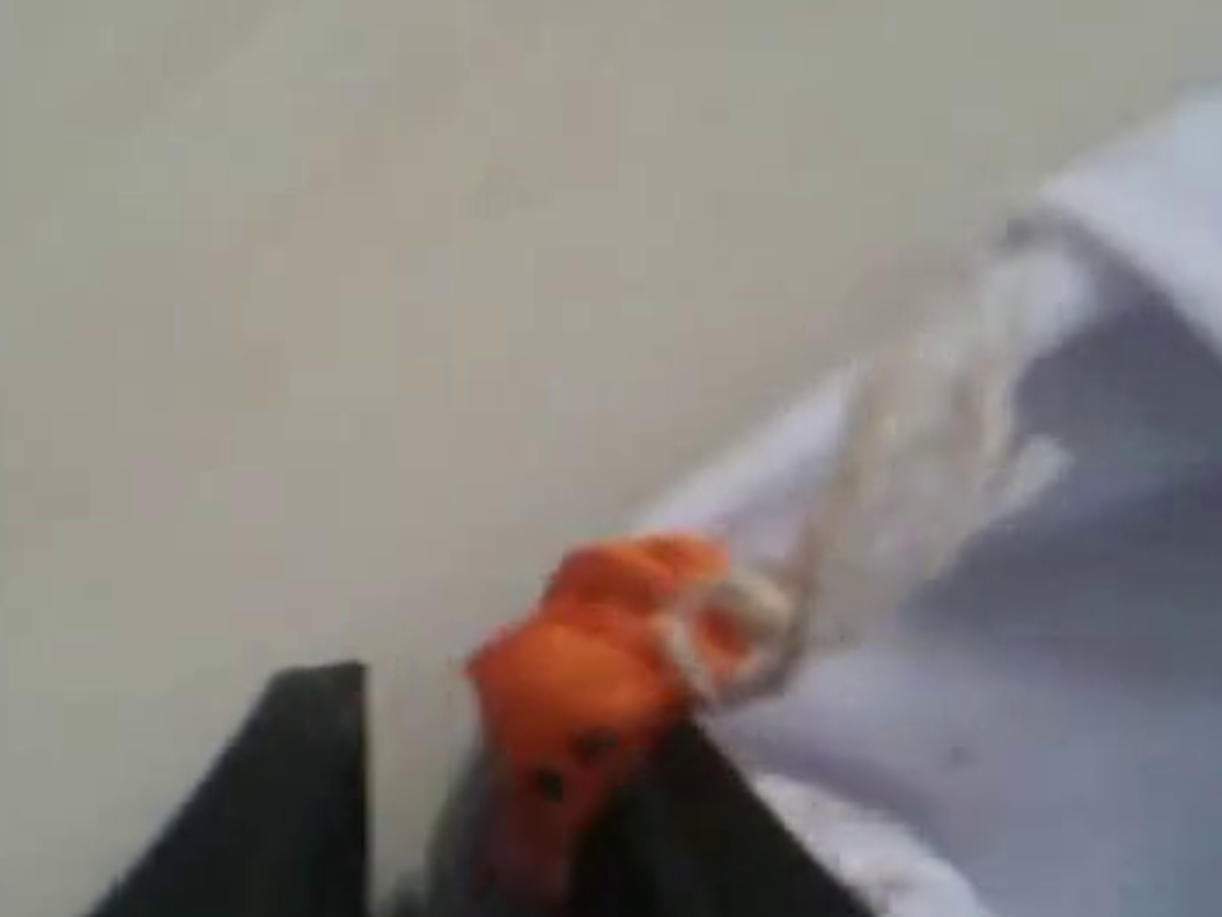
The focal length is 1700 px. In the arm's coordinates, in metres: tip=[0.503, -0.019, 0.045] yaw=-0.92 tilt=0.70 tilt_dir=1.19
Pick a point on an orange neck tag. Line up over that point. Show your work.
Orange neck tag: pixel (595, 658)
Spot straight below the gripper: (727, 771)
Error right in the picture ≈ 0.015 m (as if seen from straight overhead; perspective puts the point's pixel left of the landing spot)
Error up in the picture ≈ 0.008 m
Picture right, in the arm's axes = (cos(yaw), sin(yaw)) = (cos(-0.92), sin(-0.92)) = (0.606, -0.796)
Picture up, in the arm's axes = (-sin(yaw), cos(yaw)) = (0.796, 0.606)
Move = error right · picture right + error up · picture up = 0.015 · (0.606, -0.796) + 0.008 · (0.796, 0.606) = (0.015, -0.007) m
Target = tip + move = (0.503, -0.019) + (0.015, -0.007) = (0.518, -0.026) m
Distance to move = √(0.015² + (-0.007)²) = 0.017 m
Already lined up (within 0.02 m)? 0.017 < 0.02, so yes
